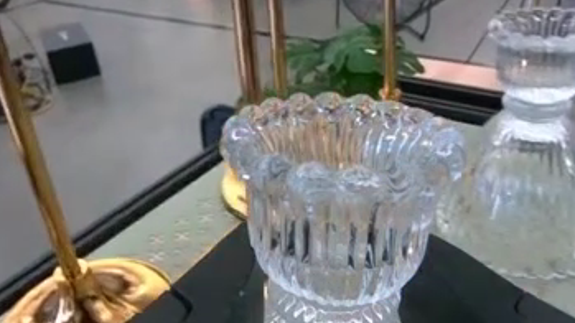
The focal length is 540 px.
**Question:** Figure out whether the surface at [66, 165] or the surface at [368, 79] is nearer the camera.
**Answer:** The surface at [368, 79].

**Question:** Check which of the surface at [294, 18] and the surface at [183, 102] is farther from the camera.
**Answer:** The surface at [294, 18].

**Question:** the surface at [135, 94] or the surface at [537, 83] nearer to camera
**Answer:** The surface at [537, 83].

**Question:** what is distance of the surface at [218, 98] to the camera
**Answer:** 2.88m.

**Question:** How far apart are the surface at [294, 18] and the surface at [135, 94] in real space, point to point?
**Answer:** 1.35m.

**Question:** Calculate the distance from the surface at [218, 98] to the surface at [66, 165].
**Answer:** 0.86m.

